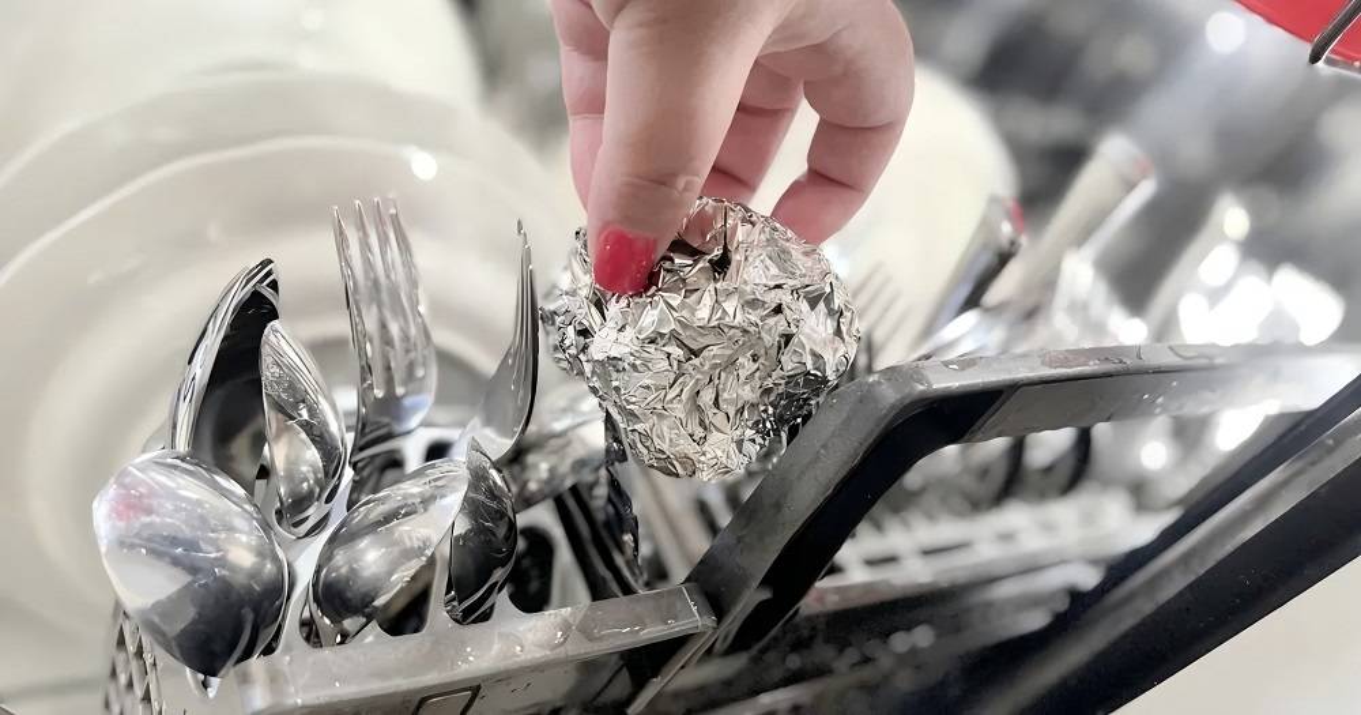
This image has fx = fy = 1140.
Which has the lower depth value, the silver cutlery seen at (384, 335) or the crumpled aluminum foil ball? Reply in plain English.
Pretty sure it's the crumpled aluminum foil ball.
How far back from the lens is the spoon bowl seen at (191, 560)? Reply in plain English.
Roughly 21.8 cm.
From the camera's viewpoint, is point (1104, 170) closer in than point (214, 211)? Write 1 for yes and 0 for no.
0
What's the range from the camera to point (698, 520)? Reply in plain English.
Close to 32.1 cm.
please estimate depth for point (97, 376)
Reply in plain English.
About 32.2 cm.
Measure the silver cutlery seen at (384, 335) to point (97, 376), straight line. Reply in plain English.
About 8.5 cm apart.
